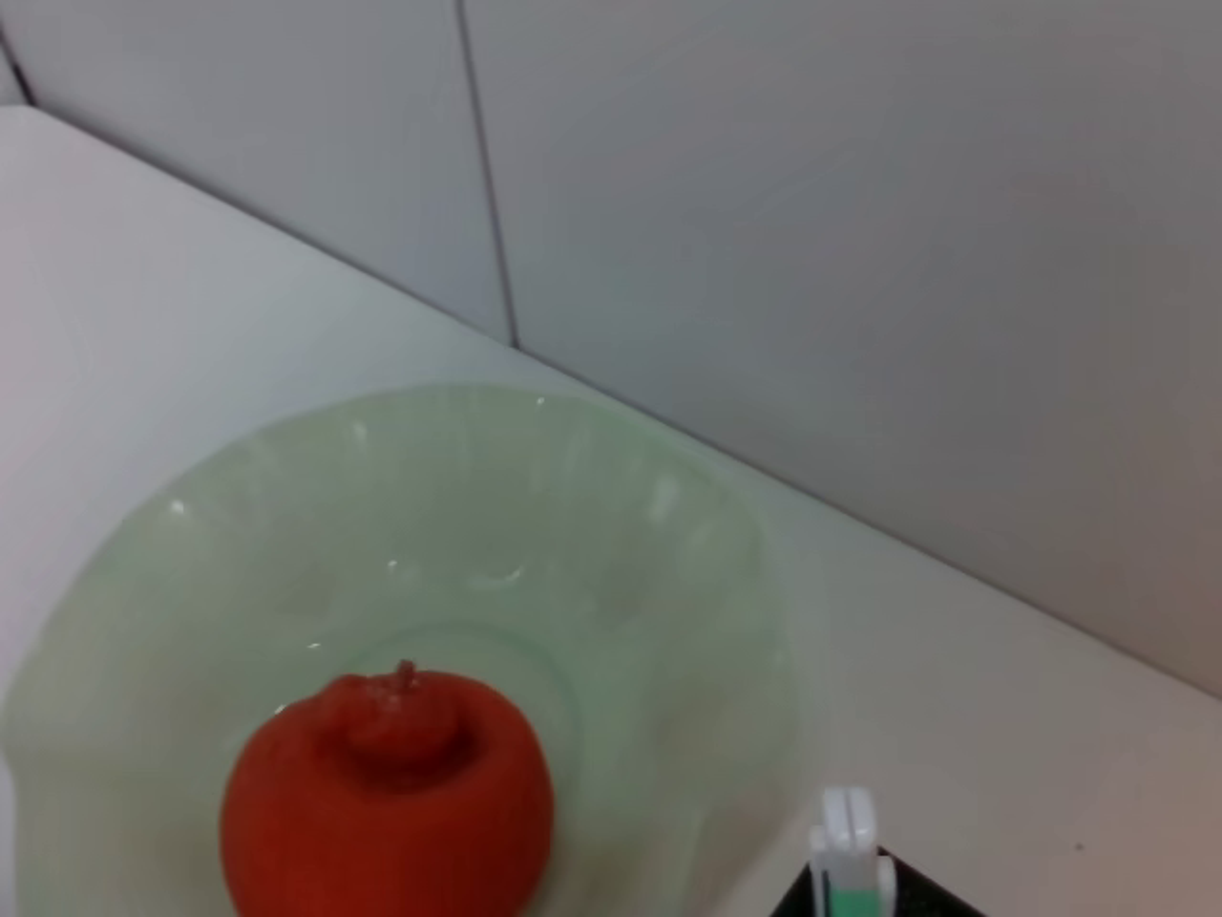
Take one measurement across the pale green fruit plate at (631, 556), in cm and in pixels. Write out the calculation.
Physical span ≈ 22.9 cm
Edge pixels: (33, 650), (791, 650)
Apparent span = 791 - 33 = 758 px
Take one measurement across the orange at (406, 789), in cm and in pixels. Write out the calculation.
Physical span ≈ 8.3 cm
Edge pixels: (226, 789), (550, 789)
Apparent span = 550 - 226 = 324 px
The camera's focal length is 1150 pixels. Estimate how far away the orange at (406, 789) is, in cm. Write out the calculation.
Distance from the camera = focal length × physical span / apparent span = 1150 × 8.3 / 324 = 29.5 cm
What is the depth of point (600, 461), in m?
0.39
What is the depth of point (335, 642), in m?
0.38
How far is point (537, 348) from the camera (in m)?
0.48
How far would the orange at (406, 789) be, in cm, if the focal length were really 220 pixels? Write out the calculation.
Distance from the camera = focal length × physical span / apparent span = 220 × 8.3 / 324 = 5.6 cm
